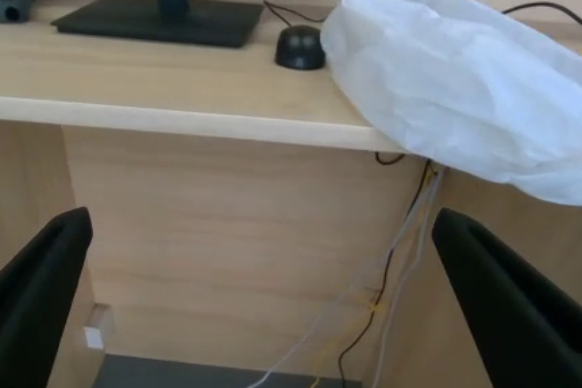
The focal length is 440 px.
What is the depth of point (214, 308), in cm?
109.6
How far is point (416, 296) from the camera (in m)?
0.87
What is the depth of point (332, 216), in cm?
89.9
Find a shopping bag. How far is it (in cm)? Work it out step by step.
Pixel: (490, 81)
Edges: (468, 172), (522, 25)
Apparent size = sqrt((522 - 468)^2 + (172 - 25)^2) = 157 px
Actual size ≈ 9.7 cm
Depth = focal length * actual size / apparent size = 440 * 9.7 / 157 = 27.2 cm
